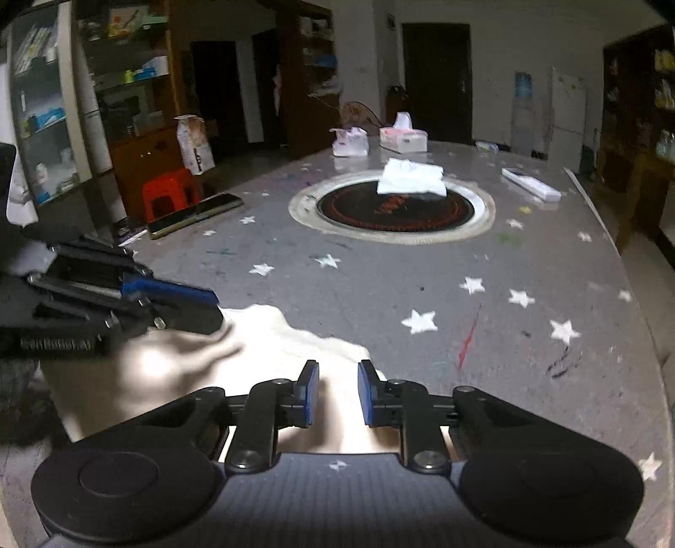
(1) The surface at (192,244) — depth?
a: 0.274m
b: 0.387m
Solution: b
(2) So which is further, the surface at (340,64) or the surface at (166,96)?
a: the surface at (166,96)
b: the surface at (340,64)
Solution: b
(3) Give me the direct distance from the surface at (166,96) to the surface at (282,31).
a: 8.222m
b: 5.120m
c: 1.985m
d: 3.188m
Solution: c
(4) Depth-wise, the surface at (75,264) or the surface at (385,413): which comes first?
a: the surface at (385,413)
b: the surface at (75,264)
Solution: a
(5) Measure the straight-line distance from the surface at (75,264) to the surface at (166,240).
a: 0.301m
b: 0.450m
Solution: a
